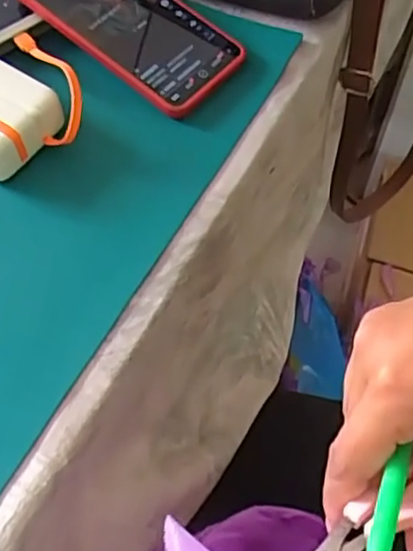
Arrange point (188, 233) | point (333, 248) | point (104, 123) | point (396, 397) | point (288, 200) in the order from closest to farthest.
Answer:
1. point (396, 397)
2. point (188, 233)
3. point (104, 123)
4. point (288, 200)
5. point (333, 248)

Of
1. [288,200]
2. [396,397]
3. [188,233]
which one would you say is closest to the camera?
[396,397]

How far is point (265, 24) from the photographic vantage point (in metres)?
0.468

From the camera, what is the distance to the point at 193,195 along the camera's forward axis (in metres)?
0.417

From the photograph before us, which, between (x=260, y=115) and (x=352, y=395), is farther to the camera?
(x=260, y=115)

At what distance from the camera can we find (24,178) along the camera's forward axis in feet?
1.344

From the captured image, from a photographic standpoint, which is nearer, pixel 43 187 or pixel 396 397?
pixel 396 397

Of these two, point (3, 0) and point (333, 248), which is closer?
point (3, 0)

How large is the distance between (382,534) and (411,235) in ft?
2.386

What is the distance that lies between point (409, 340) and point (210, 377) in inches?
12.23

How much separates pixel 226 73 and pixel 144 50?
0.191 ft

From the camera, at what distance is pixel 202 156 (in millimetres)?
425

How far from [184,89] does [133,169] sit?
6.6cm

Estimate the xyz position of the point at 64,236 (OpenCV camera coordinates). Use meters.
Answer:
(-0.091, -0.025, 0.418)

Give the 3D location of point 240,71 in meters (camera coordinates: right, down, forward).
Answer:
(0.024, -0.141, 0.444)

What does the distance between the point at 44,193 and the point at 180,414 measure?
212 mm

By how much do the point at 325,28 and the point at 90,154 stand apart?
19.3cm

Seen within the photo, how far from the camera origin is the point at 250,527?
0.415m

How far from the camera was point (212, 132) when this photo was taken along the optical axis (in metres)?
0.433

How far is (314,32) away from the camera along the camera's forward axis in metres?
0.457

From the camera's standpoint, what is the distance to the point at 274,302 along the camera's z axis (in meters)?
0.649

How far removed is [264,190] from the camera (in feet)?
1.585

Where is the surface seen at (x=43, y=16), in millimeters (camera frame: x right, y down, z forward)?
(-115, -182, 446)
